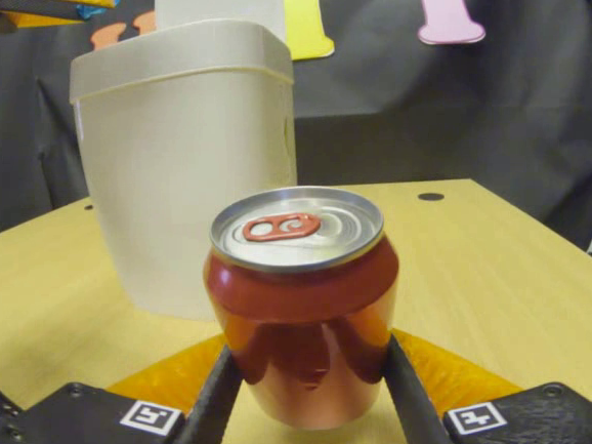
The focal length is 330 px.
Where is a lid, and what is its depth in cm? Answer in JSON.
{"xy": [293, 230], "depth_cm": 9.2}
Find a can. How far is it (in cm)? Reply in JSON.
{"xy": [301, 269], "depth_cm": 7.9}
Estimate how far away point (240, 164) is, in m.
0.25
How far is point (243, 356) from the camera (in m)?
0.10
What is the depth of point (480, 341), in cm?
21.4
